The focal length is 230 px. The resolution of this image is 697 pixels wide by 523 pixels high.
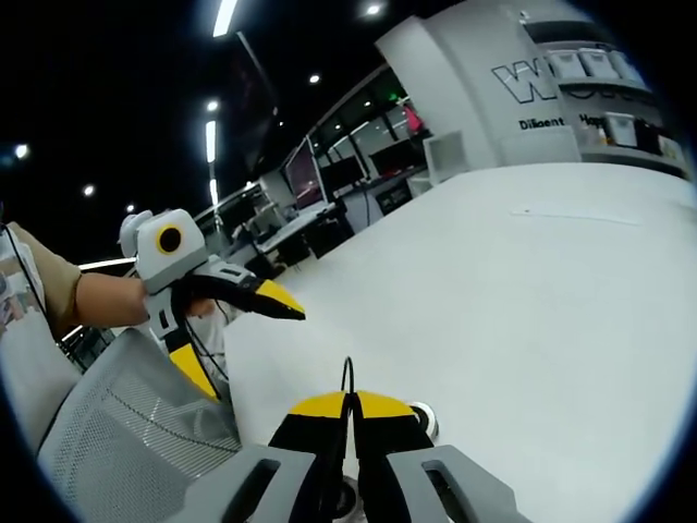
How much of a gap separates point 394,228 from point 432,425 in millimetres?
531

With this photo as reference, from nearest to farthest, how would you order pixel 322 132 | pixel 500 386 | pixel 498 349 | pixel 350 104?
pixel 500 386 → pixel 498 349 → pixel 350 104 → pixel 322 132

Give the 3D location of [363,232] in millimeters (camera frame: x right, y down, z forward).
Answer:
(37, -135, 697)

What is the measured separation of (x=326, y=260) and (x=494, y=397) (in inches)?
20.77

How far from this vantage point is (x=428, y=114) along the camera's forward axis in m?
1.857

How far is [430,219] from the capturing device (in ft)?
1.782

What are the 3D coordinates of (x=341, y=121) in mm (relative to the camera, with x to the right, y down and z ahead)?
(-177, -2802, 3471)

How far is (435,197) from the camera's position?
0.726 m

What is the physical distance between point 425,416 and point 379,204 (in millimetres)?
2121

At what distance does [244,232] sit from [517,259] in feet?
12.270

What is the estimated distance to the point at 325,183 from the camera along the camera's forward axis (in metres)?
0.653

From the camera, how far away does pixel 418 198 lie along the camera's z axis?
803mm

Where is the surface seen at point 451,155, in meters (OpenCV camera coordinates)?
(0.808, -0.980, 1.543)

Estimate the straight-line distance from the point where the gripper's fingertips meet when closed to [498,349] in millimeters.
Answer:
134

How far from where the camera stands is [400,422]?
0.239ft

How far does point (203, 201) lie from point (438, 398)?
5377 mm

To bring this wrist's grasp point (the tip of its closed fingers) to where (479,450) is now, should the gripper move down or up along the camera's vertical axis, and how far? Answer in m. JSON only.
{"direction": "down", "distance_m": 0.055}

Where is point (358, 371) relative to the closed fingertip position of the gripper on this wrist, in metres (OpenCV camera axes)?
(0.004, 0.037, 0.102)

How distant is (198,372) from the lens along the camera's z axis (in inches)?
5.12

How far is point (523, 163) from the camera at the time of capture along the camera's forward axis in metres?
0.756

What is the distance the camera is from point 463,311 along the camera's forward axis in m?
0.232

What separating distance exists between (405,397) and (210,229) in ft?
16.661

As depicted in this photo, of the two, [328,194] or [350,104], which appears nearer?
[328,194]

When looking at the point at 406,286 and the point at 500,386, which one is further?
the point at 406,286

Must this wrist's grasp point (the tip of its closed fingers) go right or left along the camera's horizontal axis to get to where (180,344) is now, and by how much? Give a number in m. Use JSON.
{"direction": "left", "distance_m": 0.138}

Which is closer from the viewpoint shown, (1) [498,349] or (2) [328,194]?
(1) [498,349]

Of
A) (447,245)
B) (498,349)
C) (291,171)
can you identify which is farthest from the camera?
(291,171)
